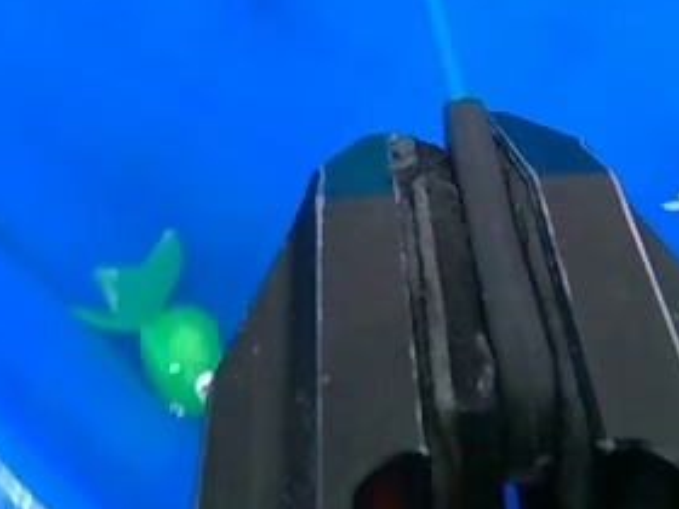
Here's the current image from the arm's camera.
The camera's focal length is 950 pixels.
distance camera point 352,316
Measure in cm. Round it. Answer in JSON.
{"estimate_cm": 6}

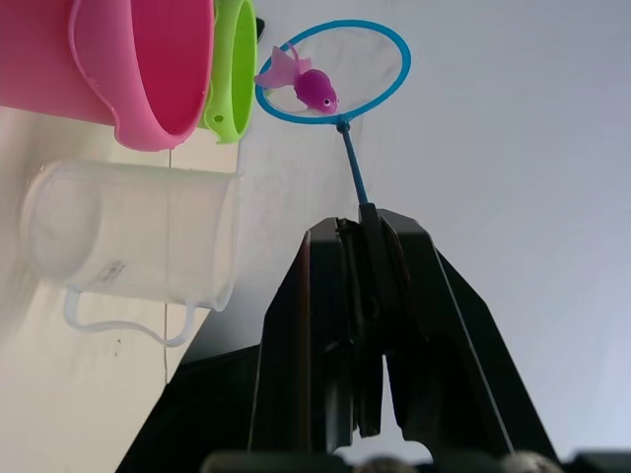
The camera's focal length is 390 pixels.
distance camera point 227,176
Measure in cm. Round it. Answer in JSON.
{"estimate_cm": 23}

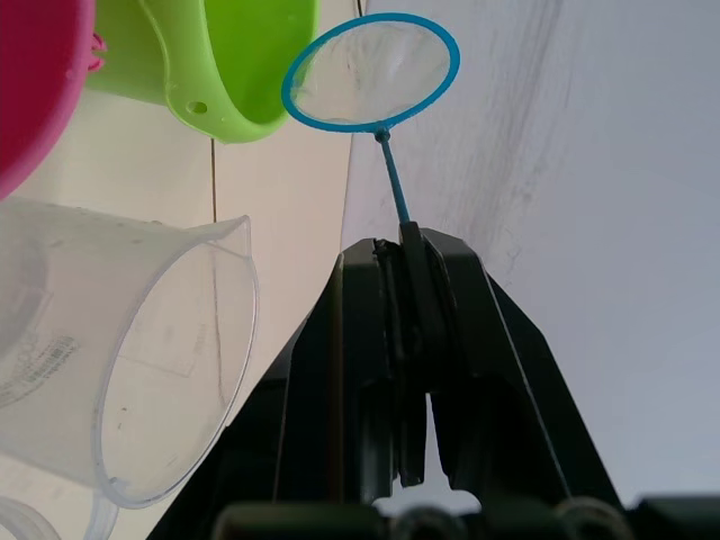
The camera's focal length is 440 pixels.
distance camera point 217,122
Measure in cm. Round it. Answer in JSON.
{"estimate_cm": 17}

